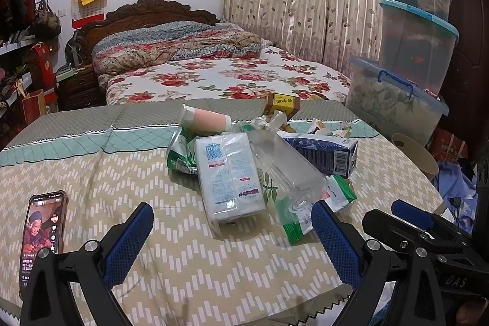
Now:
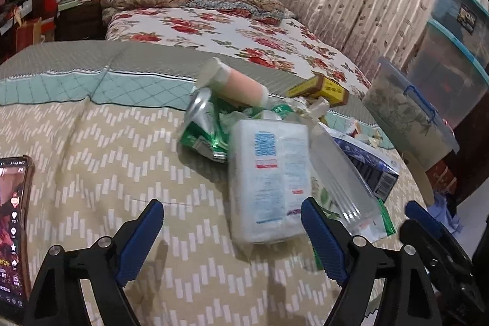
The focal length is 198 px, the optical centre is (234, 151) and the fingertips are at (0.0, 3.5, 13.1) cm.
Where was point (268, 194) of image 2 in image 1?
[221, 183]
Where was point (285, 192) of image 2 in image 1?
[234, 180]
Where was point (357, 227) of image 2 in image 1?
[309, 198]
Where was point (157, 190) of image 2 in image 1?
[155, 200]
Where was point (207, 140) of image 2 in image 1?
[182, 160]
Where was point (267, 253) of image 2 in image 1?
[239, 234]
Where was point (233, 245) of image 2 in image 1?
[211, 230]
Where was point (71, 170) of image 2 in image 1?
[96, 196]
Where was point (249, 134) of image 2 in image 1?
[201, 147]
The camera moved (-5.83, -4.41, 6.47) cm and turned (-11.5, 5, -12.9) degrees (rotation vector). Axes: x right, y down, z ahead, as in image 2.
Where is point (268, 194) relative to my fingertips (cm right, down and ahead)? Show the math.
In image 1: (221, 183)
Lens distortion: small
With the camera's turn undone = (221, 183) rotated by (11.5, -5, 12.9) degrees = (201, 138)
Disparity in x = 201 - 268 = -67 px
Pixels from centre = 201 - 234 = -33 px
Depth = (focal length · move right - pixels from centre · move ahead) / disparity = (198 · (-5.83) - (-33) · 6.47) / (-67) = (-1154.34 - (-213.51)) / (-67) = -940.83 / (-67) = 14.0 cm
Right of the camera ≈ 2.5 cm
Down from the camera ≈ 3.2 cm
Offset = (right, down, depth) - fingertips = (2.5, 3.2, 14.0) - (0.0, 3.5, 13.1) = (2.5, -0.3, 0.9) cm
Between the fingers? maybe
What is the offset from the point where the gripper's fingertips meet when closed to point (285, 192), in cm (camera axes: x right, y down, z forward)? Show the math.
In image 1: (234, 180)
Lens distortion: small
With the camera's turn undone = (234, 180) rotated by (11.5, -5, 12.9) degrees = (215, 138)
Disparity in x = 215 - 285 = -70 px
Pixels from centre = 215 - 234 = -19 px
Depth = (focal length · move right - pixels from centre · move ahead) / disparity = (198 · (-5.83) - (-19) · 6.47) / (-70) = (-1154.34 - (-122.93)) / (-70) = -1031.41 / (-70) = 14.7 cm
Right of the camera ≈ 4.0 cm
Down from the camera ≈ 3.2 cm
Offset = (right, down, depth) - fingertips = (4.0, 3.2, 14.7) - (0.0, 3.5, 13.1) = (4.0, -0.3, 1.6) cm
Between the fingers? no
